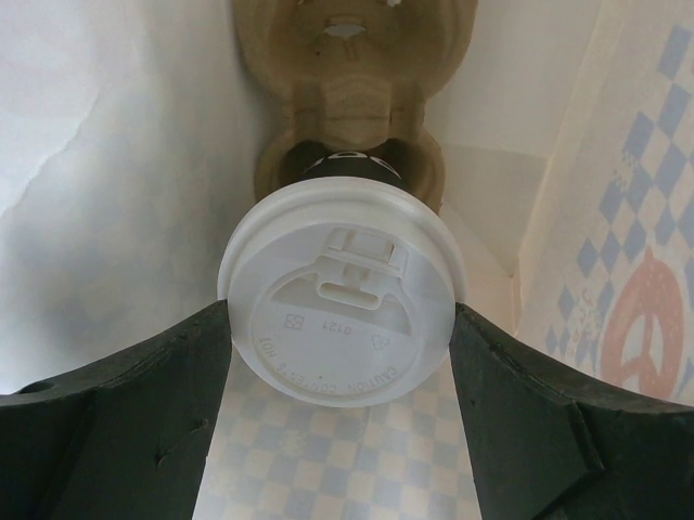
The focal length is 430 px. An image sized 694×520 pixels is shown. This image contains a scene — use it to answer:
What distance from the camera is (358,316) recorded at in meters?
0.141

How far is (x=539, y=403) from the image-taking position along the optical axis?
0.241ft

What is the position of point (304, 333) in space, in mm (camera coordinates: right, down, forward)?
(-17, 25, 144)

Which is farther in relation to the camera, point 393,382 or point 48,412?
point 393,382

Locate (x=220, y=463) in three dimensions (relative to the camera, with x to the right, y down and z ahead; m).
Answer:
(-0.060, 0.092, 0.189)

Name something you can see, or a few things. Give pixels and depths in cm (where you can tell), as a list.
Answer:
- round white lid [342,325]: 14.2 cm
- white paper bag [119,184]
- tan cardboard cup carrier [349,65]

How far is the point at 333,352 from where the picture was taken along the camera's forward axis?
147mm

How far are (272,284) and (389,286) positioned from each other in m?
0.037

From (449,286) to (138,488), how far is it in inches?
3.77

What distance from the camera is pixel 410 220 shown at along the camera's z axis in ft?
0.433

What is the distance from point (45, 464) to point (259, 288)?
8.1 cm

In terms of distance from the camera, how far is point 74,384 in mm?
76

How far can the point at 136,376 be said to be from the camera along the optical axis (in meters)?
0.083

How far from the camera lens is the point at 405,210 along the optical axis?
0.132 m

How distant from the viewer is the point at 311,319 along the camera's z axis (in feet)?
0.465

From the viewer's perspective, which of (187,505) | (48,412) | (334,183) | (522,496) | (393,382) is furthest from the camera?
(393,382)

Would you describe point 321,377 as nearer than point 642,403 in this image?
No

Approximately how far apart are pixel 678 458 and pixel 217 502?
181 millimetres
